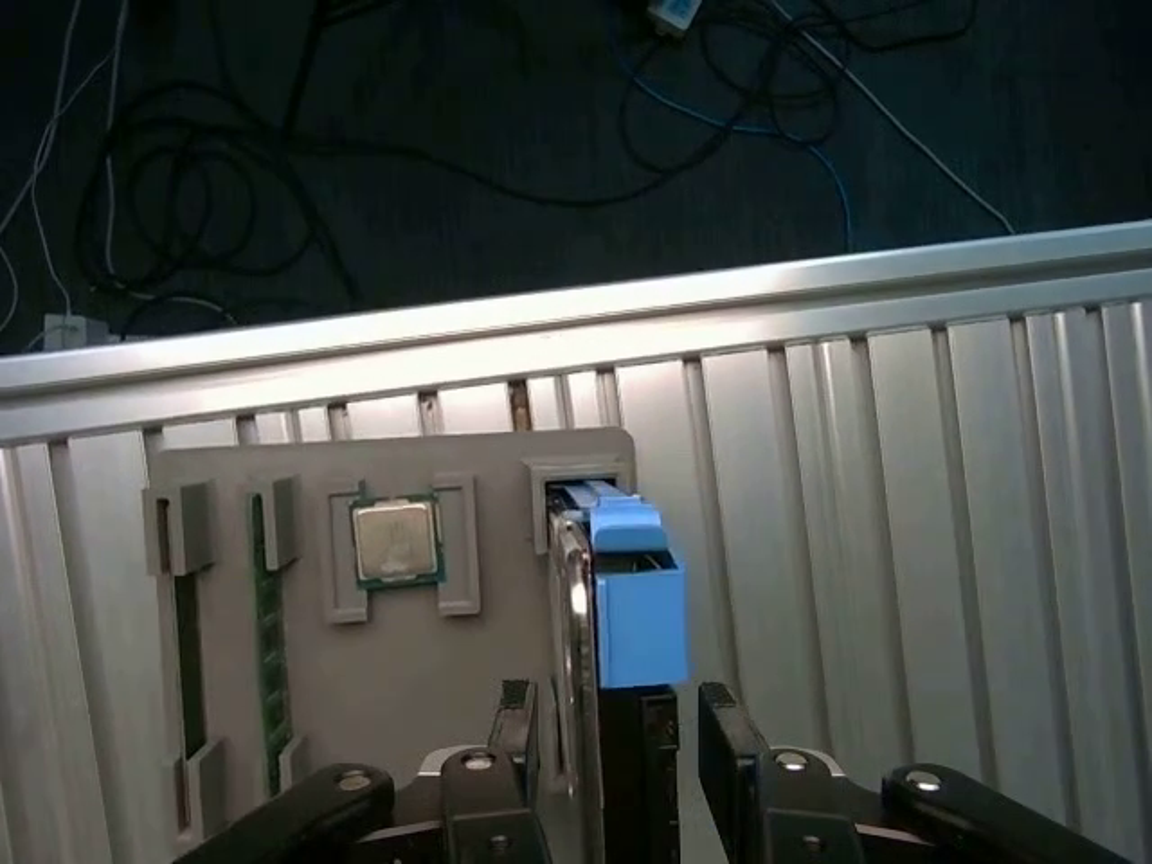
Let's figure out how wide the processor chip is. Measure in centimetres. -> 3.4
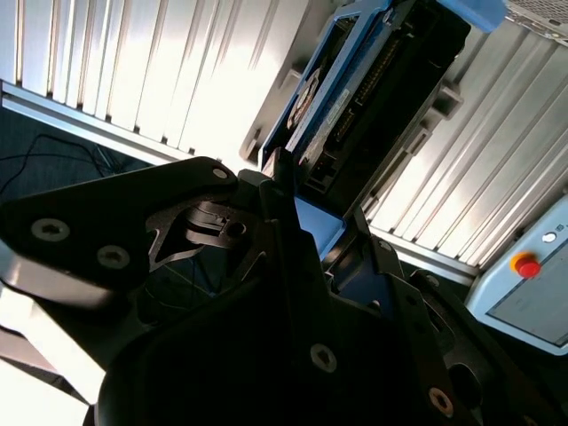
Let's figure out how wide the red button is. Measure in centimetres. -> 3.0
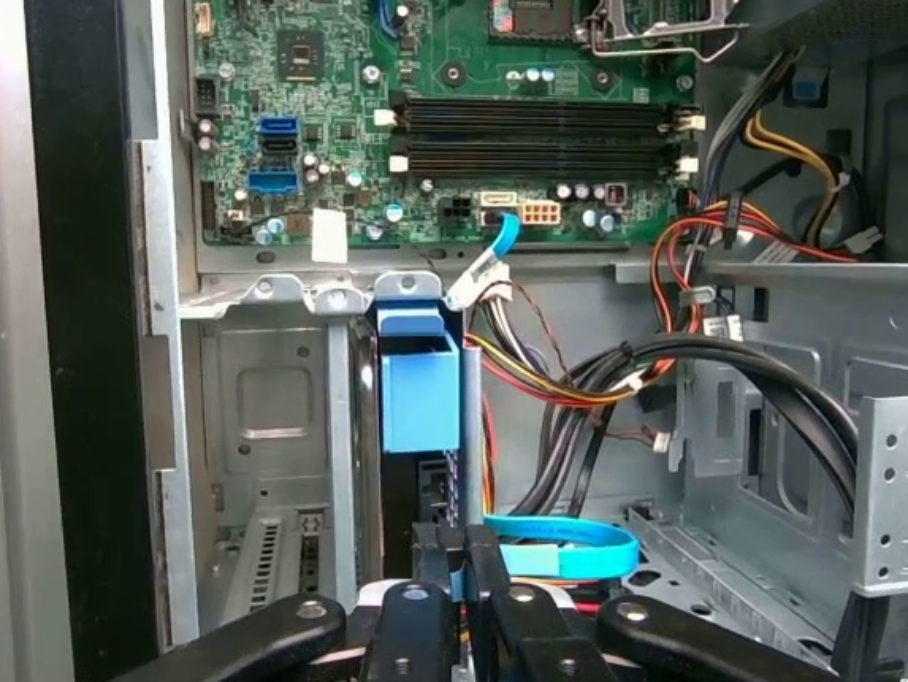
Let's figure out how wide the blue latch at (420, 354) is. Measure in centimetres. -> 2.1
